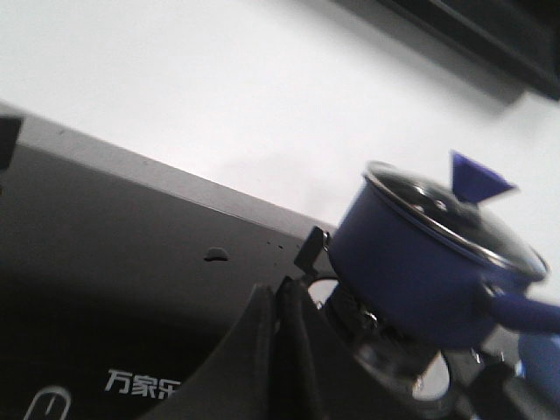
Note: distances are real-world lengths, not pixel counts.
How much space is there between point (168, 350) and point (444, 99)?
1.673 ft

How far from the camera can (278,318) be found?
94 millimetres

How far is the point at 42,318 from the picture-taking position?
279 millimetres

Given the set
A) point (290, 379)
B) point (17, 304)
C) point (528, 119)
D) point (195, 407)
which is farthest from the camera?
point (528, 119)

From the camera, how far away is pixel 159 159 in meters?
0.580

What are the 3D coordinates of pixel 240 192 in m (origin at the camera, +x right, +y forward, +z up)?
(-0.058, 0.614, 0.000)

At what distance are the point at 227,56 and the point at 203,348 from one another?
1.181 ft

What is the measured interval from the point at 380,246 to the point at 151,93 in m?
0.355

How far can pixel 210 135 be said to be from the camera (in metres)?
0.580

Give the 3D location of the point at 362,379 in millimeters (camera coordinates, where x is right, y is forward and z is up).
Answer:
(12, 63, -27)

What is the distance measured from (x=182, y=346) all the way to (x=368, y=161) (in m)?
0.419

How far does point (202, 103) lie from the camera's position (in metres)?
0.559

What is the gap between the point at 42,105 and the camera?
1.719ft

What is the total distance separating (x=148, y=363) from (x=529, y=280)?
270 millimetres

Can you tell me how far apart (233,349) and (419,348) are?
33.5 cm

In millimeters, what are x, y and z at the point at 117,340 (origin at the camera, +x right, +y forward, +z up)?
(-108, 289, -99)

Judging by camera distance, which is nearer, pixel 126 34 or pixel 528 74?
pixel 126 34

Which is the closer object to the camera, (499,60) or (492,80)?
(499,60)

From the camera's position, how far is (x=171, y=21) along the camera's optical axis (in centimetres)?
51.1

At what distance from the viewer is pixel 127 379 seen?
10.52 inches

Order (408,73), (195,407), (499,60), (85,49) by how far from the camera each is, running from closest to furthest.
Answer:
(195,407) < (85,49) < (499,60) < (408,73)

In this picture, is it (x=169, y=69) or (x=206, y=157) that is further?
(x=206, y=157)

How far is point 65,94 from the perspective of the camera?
52.4cm
